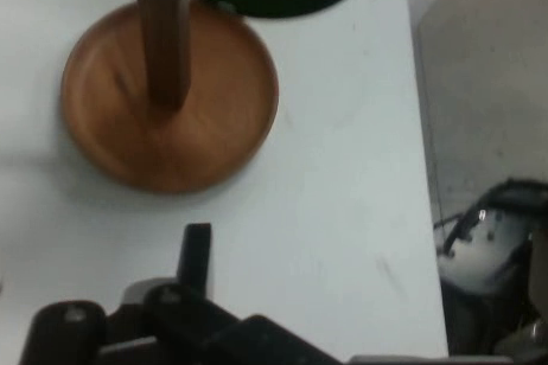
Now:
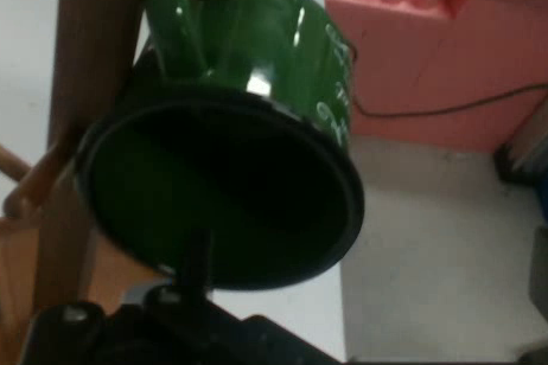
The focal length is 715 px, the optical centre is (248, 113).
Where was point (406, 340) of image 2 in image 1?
[506, 104]
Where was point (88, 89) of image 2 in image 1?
out of view
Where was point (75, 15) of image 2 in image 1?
out of view
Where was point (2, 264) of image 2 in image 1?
[119, 49]
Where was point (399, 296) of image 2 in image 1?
[497, 65]
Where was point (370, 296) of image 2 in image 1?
[469, 68]
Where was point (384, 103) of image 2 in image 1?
out of view
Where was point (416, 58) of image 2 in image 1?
out of view
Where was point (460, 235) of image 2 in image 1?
out of view
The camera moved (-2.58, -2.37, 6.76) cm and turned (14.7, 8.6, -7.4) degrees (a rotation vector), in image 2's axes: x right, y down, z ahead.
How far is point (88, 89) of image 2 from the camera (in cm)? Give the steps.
In image 1: out of view, so can't triangulate
Estimated depth: about 23.6 cm
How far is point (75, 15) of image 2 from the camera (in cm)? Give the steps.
In image 1: out of view, so can't triangulate
Estimated depth: about 21.1 cm
